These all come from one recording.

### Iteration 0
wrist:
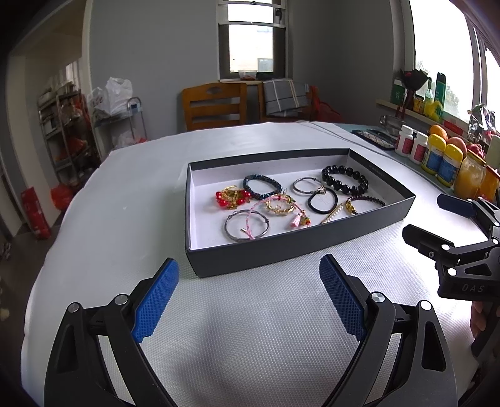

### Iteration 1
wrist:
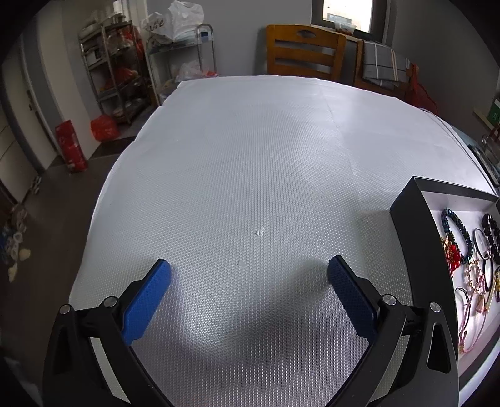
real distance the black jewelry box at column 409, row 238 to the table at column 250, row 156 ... 0.155 meters
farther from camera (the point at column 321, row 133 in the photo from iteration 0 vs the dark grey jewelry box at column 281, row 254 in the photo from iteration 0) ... The point at column 321, row 133 in the photo from iteration 0
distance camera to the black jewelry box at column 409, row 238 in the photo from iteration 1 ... 0.106 meters
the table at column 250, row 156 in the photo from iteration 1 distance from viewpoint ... 0.176 meters
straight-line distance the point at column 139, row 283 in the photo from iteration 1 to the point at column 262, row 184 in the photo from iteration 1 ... 0.115 meters
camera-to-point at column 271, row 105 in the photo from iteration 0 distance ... 1.098 meters
